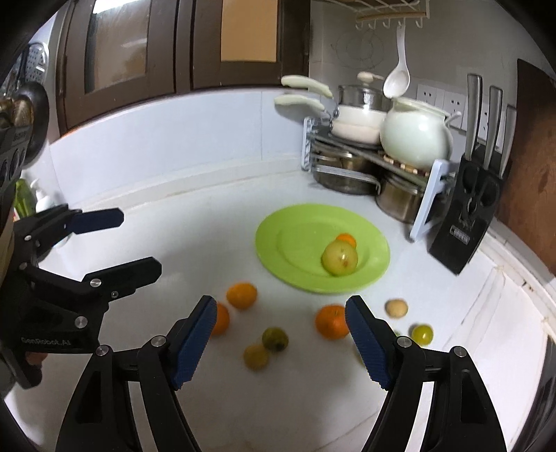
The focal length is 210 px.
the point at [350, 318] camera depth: 10.3 cm
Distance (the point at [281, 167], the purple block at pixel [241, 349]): no purple block in view
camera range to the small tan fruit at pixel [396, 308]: 22.9 cm
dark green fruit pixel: [274, 339]
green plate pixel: [292, 250]
